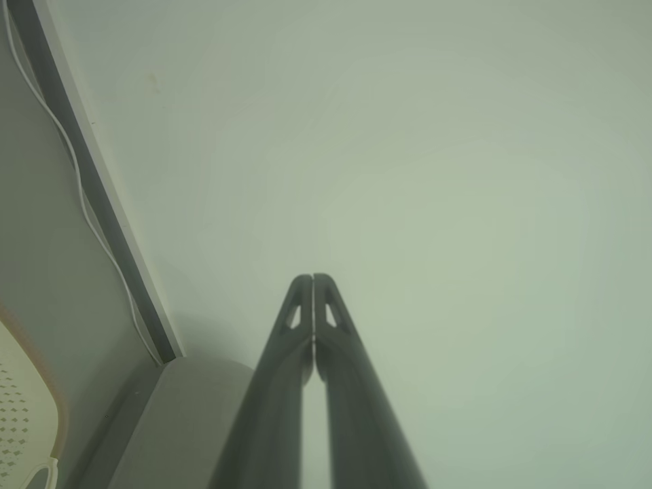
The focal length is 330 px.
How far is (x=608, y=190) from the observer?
646 millimetres

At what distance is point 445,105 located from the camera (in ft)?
1.933

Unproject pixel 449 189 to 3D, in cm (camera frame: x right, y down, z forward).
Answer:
(24.5, -10.9, 66.3)

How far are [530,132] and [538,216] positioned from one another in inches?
6.99

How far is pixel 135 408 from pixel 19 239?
1.311 feet

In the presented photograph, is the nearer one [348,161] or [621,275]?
[348,161]

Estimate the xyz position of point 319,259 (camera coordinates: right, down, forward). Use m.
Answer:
(-0.013, 0.034, 0.756)

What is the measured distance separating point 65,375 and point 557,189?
3.331ft

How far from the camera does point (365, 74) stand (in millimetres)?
570

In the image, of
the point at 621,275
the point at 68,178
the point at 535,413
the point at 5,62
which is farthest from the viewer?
the point at 535,413

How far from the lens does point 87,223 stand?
687 millimetres

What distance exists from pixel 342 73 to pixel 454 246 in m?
0.417

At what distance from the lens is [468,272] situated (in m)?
0.753

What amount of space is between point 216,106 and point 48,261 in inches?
16.51

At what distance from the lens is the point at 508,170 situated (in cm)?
63.9

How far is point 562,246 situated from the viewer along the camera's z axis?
70.9cm

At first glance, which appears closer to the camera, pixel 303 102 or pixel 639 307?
pixel 303 102

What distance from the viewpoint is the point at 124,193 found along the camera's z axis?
0.698 metres

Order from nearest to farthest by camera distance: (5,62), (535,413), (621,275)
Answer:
1. (5,62)
2. (621,275)
3. (535,413)

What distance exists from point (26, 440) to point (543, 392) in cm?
114.7

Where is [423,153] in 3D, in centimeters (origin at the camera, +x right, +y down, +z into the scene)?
(18.4, -17.0, 63.2)

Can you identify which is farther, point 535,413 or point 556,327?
point 535,413

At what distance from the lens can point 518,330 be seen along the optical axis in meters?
0.820
